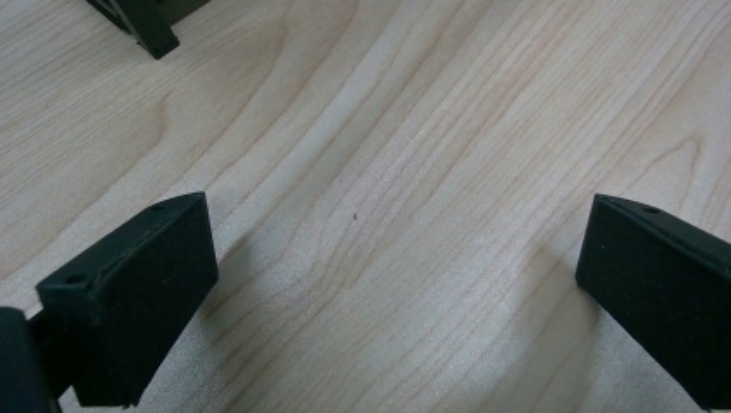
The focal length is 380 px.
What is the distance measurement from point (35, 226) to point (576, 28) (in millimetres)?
185

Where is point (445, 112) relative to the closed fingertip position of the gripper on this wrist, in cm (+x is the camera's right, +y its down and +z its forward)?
(1.6, -3.2, 0.8)

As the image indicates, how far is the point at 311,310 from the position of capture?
9.7 centimetres

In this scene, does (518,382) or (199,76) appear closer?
(518,382)

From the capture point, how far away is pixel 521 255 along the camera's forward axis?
0.10 meters

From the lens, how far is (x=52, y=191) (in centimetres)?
10.9

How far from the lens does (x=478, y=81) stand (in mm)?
124

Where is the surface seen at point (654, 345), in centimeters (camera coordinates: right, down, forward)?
(5.4, 2.6, 7.0)

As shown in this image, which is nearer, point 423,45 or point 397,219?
point 397,219

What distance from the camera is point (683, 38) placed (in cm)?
13.2

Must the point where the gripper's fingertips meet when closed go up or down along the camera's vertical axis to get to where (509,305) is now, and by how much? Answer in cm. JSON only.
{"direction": "down", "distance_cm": 2.4}

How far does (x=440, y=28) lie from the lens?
5.20 inches

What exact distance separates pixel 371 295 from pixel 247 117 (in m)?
0.07

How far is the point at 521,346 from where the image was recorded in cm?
9.5

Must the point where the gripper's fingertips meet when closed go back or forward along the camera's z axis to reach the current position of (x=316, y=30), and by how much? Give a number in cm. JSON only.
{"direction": "forward", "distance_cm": 2.0}

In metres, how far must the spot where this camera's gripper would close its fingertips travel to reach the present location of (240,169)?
0.05

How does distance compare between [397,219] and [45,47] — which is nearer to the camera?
[397,219]

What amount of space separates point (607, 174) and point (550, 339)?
54 millimetres

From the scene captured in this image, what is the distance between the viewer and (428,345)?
95 mm

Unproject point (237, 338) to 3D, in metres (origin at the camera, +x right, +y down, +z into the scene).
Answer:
(-0.033, 0.033, 0.095)

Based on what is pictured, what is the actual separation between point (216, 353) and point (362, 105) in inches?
3.26

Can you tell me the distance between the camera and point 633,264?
7.3 centimetres

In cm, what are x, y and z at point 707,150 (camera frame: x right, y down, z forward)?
(10.7, -1.8, 11.6)

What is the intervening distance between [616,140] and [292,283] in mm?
108

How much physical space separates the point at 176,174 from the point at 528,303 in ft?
0.35
